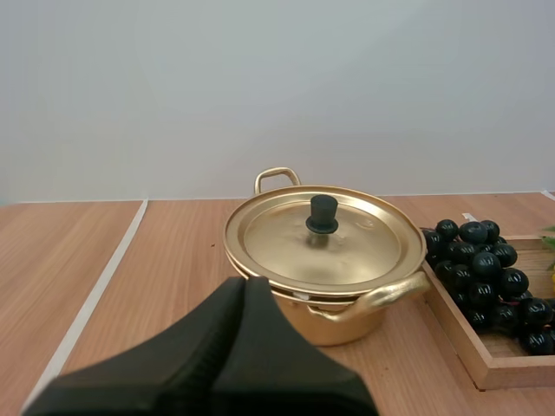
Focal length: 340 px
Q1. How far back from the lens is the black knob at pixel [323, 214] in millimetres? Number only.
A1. 278

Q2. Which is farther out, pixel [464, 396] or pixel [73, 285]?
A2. pixel [73, 285]

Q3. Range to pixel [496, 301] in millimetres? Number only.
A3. 265

